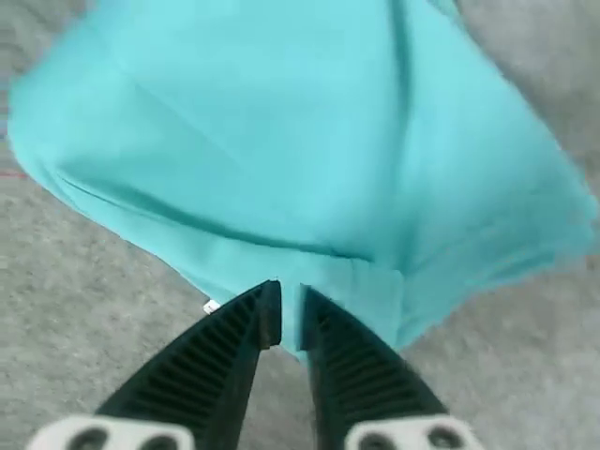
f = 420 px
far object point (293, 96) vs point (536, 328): Point (536, 328).
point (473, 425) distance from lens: 23 centimeters.
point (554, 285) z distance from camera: 20 centimeters.
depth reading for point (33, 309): 19 centimeters.
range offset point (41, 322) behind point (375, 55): 5 centimeters.
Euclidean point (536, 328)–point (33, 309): 24 centimeters.
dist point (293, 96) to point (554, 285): 15 centimeters.
